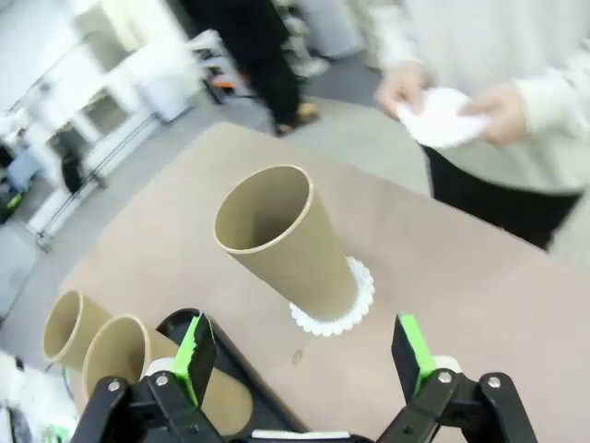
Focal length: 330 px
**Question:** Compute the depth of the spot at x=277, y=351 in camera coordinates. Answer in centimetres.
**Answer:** 34.4 cm

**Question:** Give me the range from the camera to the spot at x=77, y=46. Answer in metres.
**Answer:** 2.496 m

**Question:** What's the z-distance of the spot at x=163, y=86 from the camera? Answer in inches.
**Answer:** 125.4 in

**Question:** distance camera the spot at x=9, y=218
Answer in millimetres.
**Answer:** 2705 mm

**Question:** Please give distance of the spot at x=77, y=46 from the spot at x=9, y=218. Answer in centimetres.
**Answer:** 199.5 cm

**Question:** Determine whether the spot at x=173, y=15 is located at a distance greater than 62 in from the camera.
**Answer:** Yes

